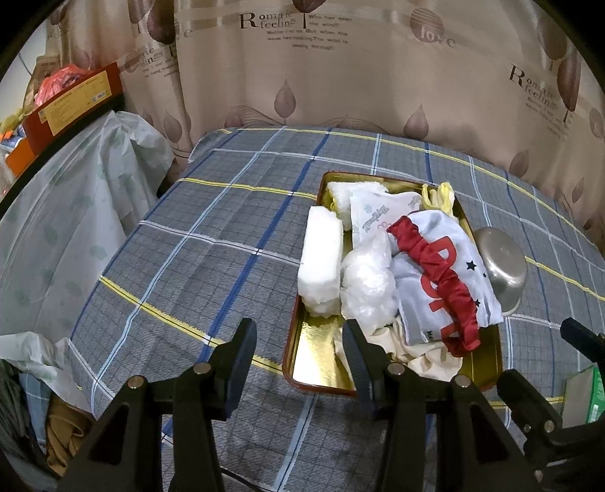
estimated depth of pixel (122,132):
49 cm
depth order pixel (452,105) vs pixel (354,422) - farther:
Pixel (452,105)
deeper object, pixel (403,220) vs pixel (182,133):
Pixel (182,133)
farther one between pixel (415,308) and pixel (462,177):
Pixel (462,177)
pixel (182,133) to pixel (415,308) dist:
58 cm
